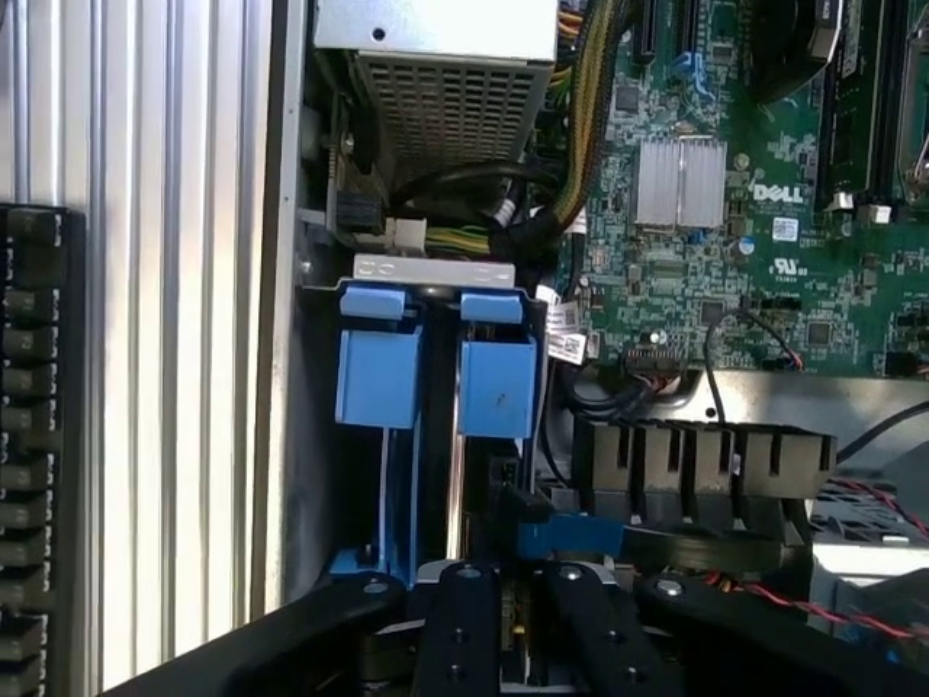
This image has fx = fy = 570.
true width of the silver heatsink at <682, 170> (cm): 4.3
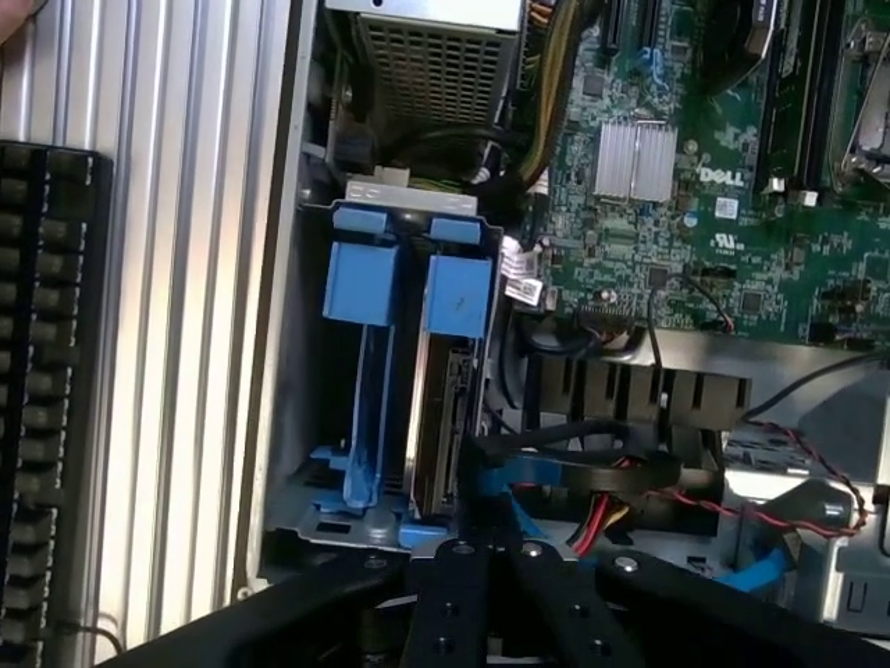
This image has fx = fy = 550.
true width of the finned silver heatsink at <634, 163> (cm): 4.3
